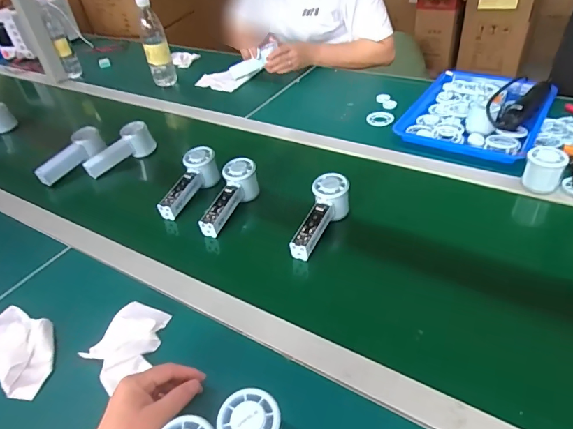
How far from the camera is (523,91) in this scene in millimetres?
900

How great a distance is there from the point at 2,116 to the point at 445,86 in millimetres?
1101

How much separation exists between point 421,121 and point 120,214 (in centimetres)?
70.7

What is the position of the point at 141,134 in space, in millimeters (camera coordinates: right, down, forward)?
(-311, -171, 913)

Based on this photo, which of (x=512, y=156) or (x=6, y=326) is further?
(x=512, y=156)

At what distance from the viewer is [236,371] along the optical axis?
481mm

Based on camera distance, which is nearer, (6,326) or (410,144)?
(6,326)

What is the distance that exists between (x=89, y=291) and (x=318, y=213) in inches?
13.89

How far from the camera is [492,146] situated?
0.783 metres

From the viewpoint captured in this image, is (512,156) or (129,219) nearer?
(512,156)

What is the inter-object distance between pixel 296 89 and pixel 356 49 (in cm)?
21.5

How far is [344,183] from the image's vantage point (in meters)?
0.672

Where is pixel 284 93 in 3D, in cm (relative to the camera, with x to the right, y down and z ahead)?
(-0.4, -32.2, 112.4)

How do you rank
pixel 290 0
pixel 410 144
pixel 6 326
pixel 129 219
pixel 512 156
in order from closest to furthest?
pixel 6 326, pixel 512 156, pixel 410 144, pixel 129 219, pixel 290 0

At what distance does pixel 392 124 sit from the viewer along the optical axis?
2.968ft

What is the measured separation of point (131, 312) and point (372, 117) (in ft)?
2.127

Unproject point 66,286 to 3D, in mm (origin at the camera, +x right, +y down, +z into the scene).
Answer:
(-327, 107, 633)

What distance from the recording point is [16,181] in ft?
4.097

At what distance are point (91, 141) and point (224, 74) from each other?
1.486 ft

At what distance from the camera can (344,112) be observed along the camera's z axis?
988 mm

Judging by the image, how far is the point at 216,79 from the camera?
1.202 metres

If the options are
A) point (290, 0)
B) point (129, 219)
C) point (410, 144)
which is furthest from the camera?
point (290, 0)

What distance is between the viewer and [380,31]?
1.161m
